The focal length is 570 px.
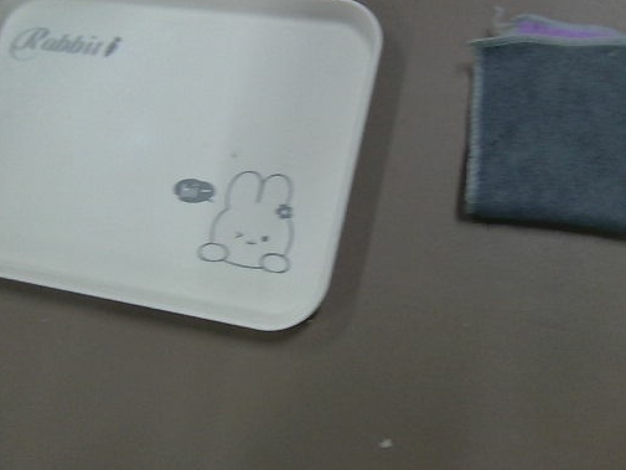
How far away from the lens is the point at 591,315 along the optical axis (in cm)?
31.4

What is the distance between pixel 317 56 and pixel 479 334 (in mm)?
207

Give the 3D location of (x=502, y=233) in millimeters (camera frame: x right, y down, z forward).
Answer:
(112, -1, 335)

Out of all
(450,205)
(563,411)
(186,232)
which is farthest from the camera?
(186,232)

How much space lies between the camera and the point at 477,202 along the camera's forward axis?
1.074ft

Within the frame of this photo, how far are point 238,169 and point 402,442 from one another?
19.6 centimetres

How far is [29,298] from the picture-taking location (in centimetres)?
38.5

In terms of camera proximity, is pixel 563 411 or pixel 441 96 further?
pixel 441 96

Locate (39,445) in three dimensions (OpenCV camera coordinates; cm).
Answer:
(-17.0, 13.1, 35.8)

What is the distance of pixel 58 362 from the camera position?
370mm

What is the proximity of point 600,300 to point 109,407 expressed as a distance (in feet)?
0.977

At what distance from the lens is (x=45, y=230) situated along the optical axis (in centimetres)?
39.4

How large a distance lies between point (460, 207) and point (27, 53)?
1.094 ft

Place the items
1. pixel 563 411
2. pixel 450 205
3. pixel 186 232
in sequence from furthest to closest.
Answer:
1. pixel 186 232
2. pixel 450 205
3. pixel 563 411

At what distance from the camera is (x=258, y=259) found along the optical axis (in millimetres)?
358

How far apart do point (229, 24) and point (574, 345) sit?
305 millimetres

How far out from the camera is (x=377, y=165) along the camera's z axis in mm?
359

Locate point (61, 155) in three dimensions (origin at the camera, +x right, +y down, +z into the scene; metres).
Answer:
(-0.174, -0.055, 0.406)

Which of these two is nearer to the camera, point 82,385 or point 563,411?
point 563,411

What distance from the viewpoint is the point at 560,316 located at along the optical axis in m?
0.317

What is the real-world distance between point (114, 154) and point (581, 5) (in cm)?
32.0

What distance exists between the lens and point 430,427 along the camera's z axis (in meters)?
0.316

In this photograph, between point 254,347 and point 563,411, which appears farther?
point 254,347
